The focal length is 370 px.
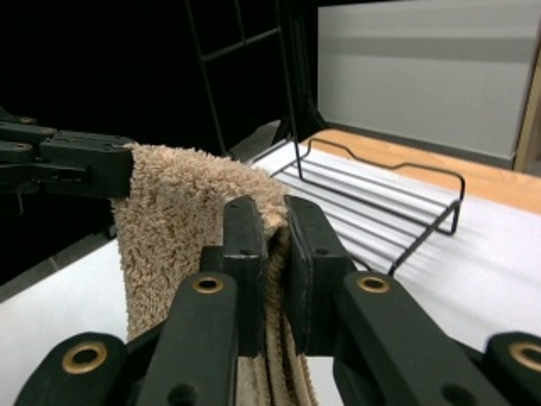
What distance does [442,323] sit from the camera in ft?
0.966

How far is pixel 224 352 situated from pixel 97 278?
0.400 m

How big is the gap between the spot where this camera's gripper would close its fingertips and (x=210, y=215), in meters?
0.026

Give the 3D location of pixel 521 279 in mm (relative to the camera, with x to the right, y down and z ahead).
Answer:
(203, 62, 316)

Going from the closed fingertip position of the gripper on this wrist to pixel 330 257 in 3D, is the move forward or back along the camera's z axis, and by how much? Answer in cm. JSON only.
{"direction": "back", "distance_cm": 3.7}

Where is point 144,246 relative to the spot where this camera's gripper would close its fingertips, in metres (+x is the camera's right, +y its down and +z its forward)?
(-0.056, 0.013, 0.049)

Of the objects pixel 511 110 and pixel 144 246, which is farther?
pixel 511 110

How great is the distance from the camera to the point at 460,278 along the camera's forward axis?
1.068 feet

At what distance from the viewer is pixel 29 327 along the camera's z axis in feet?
1.157

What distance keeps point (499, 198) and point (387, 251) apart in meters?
0.161

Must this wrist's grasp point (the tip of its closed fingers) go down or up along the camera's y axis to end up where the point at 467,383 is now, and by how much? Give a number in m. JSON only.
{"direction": "down", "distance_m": 0.017}

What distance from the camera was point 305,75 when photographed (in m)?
1.456

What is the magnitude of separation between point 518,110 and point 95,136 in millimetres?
1451

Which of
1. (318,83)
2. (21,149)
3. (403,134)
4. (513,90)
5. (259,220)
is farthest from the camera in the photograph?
(318,83)

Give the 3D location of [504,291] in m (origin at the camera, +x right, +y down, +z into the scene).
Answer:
(0.186, 0.071, 0.309)

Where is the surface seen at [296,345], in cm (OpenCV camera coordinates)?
(0.6, 3.2, 8.2)

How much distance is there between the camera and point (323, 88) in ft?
5.934

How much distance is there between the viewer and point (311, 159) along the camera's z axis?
53.8 cm

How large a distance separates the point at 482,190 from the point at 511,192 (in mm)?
27

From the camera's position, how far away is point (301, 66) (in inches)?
56.27

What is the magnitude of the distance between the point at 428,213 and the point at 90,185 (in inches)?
13.60

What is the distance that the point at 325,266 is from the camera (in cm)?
7.6

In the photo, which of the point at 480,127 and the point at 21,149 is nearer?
the point at 21,149

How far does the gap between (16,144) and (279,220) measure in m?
0.127

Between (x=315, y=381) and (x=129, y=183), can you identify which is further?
(x=315, y=381)

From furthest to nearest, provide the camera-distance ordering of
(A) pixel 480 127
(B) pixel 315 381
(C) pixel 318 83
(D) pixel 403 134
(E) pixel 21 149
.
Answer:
(C) pixel 318 83 > (D) pixel 403 134 > (A) pixel 480 127 > (B) pixel 315 381 > (E) pixel 21 149

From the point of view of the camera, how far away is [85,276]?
0.404 m
